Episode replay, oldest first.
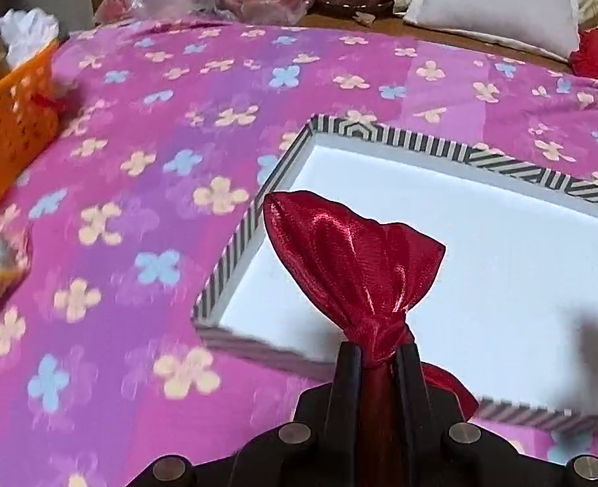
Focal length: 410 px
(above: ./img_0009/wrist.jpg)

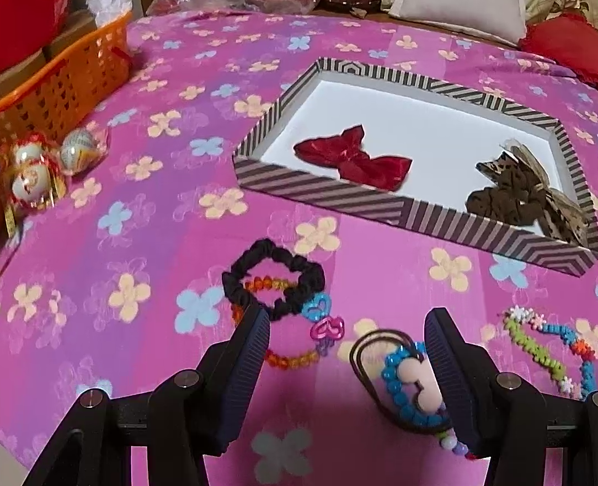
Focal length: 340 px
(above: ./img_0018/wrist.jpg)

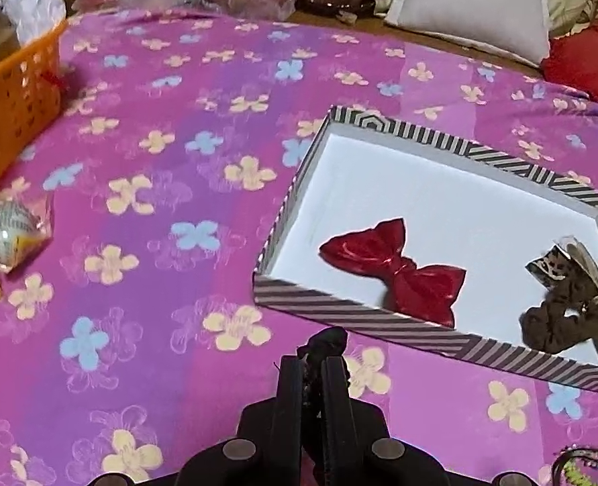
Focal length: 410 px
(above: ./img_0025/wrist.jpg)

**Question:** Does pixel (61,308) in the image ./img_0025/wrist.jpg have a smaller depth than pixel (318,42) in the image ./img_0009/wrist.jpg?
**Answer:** Yes

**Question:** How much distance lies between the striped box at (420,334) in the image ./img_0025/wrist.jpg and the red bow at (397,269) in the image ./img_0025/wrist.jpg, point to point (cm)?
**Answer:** ~5.3 cm

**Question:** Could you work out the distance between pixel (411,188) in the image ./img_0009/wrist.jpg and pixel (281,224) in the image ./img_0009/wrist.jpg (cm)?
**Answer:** ~24.7 cm

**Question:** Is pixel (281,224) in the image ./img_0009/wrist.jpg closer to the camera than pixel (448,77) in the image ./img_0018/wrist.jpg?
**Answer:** Yes

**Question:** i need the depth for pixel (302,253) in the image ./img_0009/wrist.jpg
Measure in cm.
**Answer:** ~11.8 cm

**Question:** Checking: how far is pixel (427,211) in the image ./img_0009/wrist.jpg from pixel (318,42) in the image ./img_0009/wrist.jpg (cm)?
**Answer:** ~39.5 cm

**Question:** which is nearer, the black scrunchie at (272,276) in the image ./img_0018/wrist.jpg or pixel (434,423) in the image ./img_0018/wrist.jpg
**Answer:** Pixel (434,423) in the image ./img_0018/wrist.jpg

